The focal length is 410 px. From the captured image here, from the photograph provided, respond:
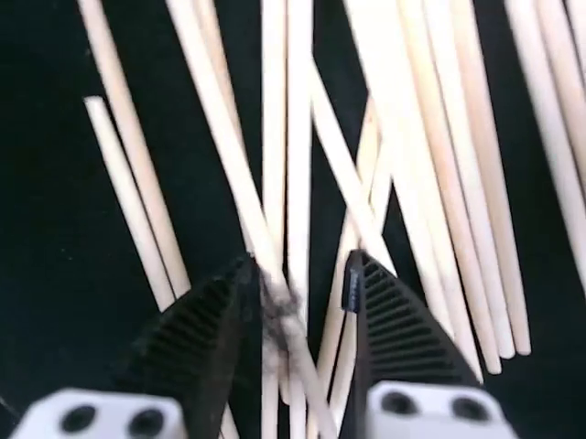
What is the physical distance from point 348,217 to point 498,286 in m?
0.054

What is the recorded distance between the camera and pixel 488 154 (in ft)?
0.385

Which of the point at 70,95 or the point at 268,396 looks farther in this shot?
the point at 268,396

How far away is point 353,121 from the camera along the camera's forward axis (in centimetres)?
11.5

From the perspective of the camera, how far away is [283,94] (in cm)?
11.2

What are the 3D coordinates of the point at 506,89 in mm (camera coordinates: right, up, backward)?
(59, 33, -112)

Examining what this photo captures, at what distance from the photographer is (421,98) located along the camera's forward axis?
0.112 metres

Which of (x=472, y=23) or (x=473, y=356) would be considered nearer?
(x=472, y=23)

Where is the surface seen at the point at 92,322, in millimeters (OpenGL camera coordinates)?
(-66, -37, -141)

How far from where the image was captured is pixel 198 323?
0.100 m

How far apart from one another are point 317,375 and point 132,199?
0.085 m

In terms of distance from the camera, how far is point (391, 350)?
0.092m

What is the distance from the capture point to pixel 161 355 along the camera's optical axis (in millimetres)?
91

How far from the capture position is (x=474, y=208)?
0.123 m

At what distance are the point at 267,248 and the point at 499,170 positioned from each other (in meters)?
0.071

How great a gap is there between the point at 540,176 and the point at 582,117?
0.74 inches

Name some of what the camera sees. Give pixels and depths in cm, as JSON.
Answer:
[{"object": "chopsticks", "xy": [276, 137], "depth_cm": 11.7}]

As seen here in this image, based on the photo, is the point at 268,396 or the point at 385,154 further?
the point at 268,396
